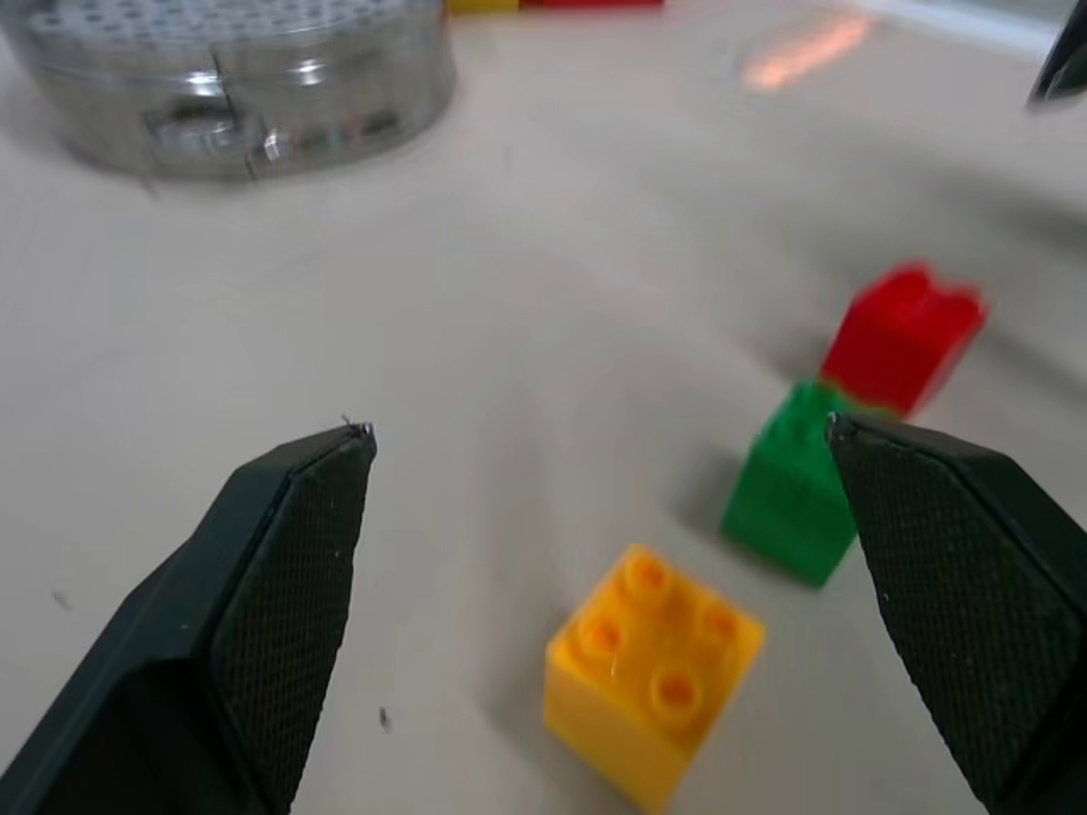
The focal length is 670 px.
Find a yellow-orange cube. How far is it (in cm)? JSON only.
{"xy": [654, 671], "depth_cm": 11.4}
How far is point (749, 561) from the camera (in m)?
0.17
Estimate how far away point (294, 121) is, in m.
0.29
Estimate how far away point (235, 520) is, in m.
0.07
